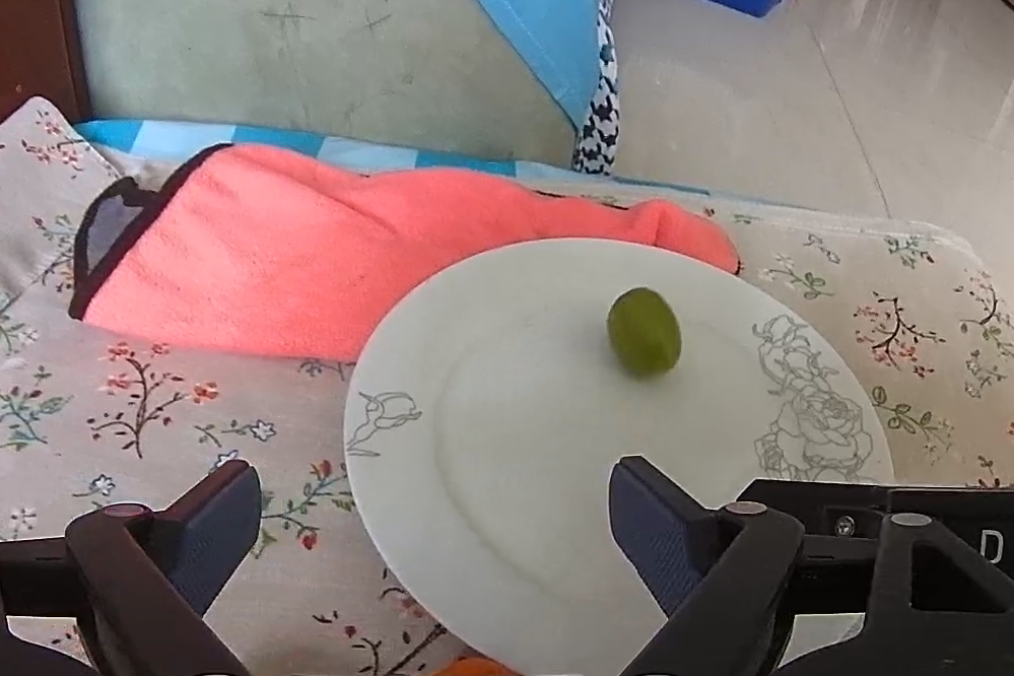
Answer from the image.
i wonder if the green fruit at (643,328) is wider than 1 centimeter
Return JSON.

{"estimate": true}

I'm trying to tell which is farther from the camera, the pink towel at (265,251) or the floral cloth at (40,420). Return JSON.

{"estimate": "pink towel"}

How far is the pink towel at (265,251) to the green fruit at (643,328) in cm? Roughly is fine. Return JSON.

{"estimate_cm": 15}

